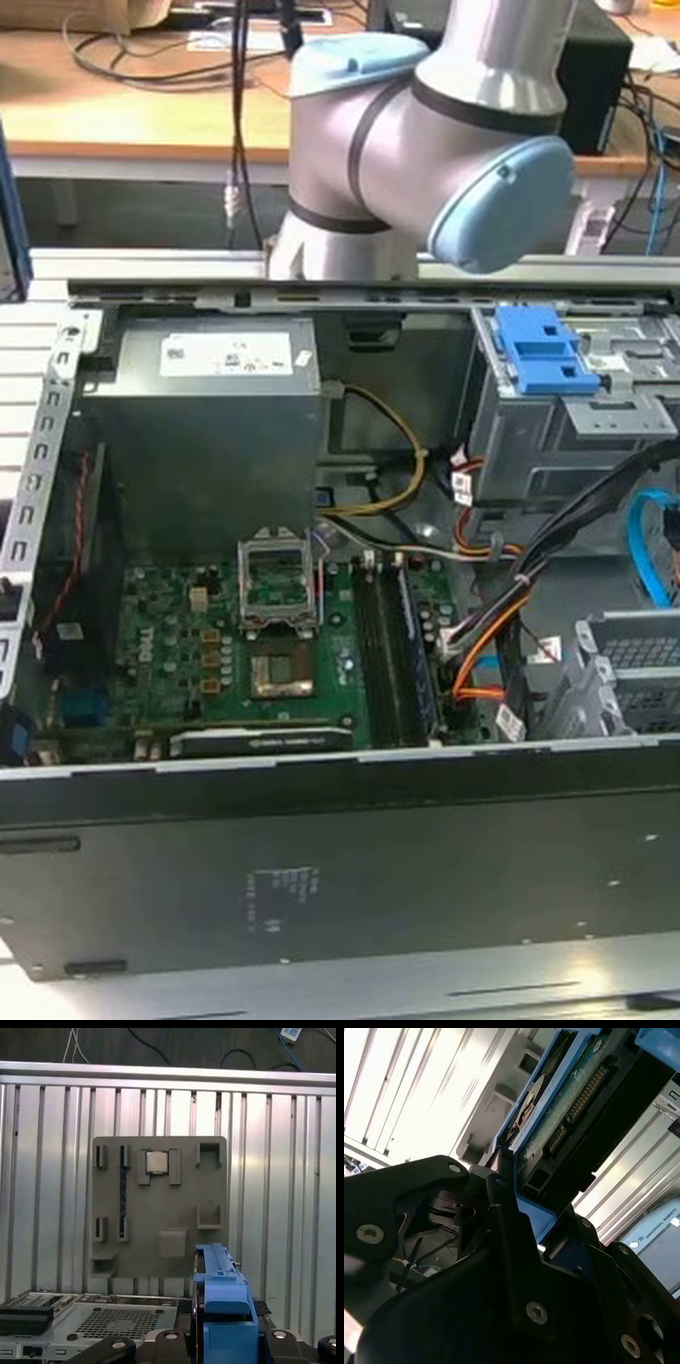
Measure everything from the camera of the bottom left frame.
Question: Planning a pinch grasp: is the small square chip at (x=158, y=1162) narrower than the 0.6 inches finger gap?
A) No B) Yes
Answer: A)

